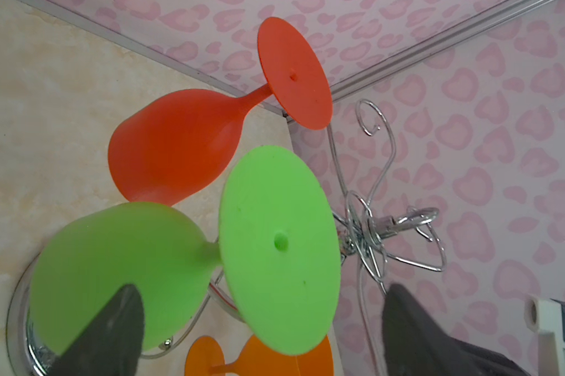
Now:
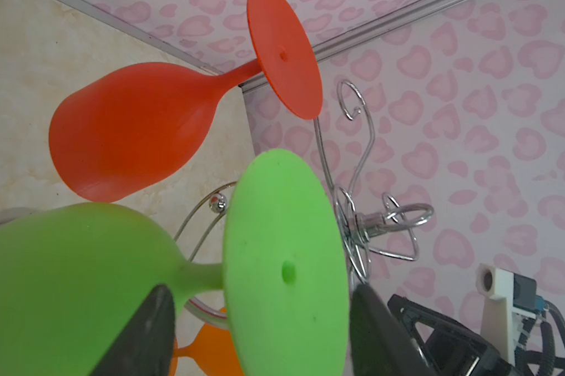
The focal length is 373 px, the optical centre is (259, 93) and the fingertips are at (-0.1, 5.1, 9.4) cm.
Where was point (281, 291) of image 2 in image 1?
[274, 256]
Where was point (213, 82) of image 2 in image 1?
[238, 103]
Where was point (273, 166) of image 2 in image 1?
[267, 158]
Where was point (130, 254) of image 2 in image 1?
[160, 239]
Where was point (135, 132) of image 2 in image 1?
[173, 147]
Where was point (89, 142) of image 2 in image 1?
[137, 158]
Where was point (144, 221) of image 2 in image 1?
[172, 212]
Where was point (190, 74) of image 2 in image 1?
[219, 97]
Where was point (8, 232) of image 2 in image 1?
[68, 230]
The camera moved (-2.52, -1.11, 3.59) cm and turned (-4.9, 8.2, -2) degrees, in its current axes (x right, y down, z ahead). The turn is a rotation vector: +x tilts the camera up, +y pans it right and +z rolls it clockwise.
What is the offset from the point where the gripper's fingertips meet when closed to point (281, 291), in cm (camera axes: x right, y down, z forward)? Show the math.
Same point in image 1: (274, 256)
Lens distortion: small
Corrected for the turn = (274, 256) rotated by (4.9, -8.2, 2) degrees = (216, 220)
Parallax in y = 220 − 291 = -71 px
Pixels from centre = 220 − 93 = 127 px
Depth = (focal length × move down − pixels from centre × move ahead) / parallax = (373 × (-1.11) − 127 × 3.59) / (-71) = (-414.03 − 455.93) / (-71) = -869.96 / (-71) = 12.3 cm
Right of the camera ≈ 0.7 cm
Down from the camera ≈ 6.1 cm
From the fingertips = (right, down, depth) − fingertips = (0.7, 6.1, 12.3) − (-0.1, 5.1, 9.4) = (0.8, 1.0, 2.9) cm
Would closing now pinch that exact spot? no
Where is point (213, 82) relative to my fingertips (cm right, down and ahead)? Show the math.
Same point in image 1: (238, 103)
Lens distortion: small
Corrected for the turn = (238, 103) rotated by (4.9, -8.2, 2) degrees = (184, 69)
Parallax in x = 184 − 213 = -29 px
Pixels from centre = 184 − 259 = -75 px
Depth = (focal length × move right − pixels from centre × move ahead) / parallax = (373 × (-2.52) − (-75) × 3.59) / (-29) = (-939.96 − (-269.25)) / (-29) = -670.71 / (-29) = 23.1 cm
Right of the camera = (x − centre x) × depth / focal length = (213 − 259) × 23.1 / 373 = -2.8 cm
Down from the camera = (y − centre y) × depth / focal length = (82 − 93) × 23.1 / 373 = -0.7 cm
From the fingertips = (right, down, depth) − fingertips = (-2.8, -0.7, 23.1) − (-0.1, 5.1, 9.4) = (-2.7, -5.8, 13.7) cm
Would closing now pinch that exact spot? no
